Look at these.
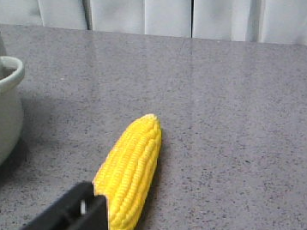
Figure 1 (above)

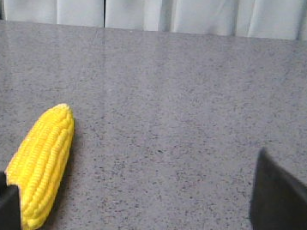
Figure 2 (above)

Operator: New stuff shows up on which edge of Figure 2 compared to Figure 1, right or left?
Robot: Right
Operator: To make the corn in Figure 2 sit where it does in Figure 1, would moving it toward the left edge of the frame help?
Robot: No
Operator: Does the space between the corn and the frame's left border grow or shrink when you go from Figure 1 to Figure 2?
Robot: Shrink
